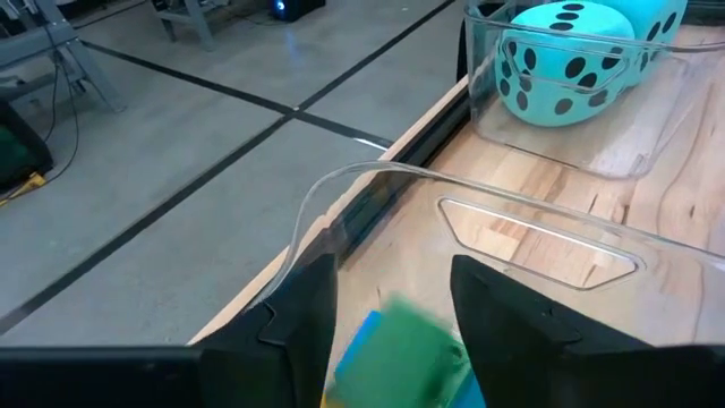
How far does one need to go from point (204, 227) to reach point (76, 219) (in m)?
0.71

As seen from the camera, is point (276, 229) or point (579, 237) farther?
point (276, 229)

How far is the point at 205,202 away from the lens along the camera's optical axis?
1.71 m

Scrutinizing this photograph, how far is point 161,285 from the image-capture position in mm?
1399

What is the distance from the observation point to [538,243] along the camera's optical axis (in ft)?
0.82

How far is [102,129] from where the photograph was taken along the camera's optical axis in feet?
7.67

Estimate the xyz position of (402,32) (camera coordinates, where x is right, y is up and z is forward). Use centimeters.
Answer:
(28.8, 133.2, 277.6)

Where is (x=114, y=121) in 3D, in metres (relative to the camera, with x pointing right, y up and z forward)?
(-1.642, 0.564, 2.388)

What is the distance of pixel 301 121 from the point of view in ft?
6.84

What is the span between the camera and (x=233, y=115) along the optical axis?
7.358ft

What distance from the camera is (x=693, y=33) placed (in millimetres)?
423

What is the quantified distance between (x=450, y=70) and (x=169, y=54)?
7.911 ft

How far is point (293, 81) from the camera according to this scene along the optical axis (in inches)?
96.62

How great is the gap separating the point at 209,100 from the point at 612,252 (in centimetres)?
259.6

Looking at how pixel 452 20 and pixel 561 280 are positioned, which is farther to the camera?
pixel 452 20

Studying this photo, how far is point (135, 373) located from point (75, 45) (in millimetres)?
3018

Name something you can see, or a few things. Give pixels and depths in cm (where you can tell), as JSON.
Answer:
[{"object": "blurred green brick", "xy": [407, 354], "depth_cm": 15.3}, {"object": "blue brick", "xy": [354, 345]}]

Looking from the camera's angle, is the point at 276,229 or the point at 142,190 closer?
the point at 276,229
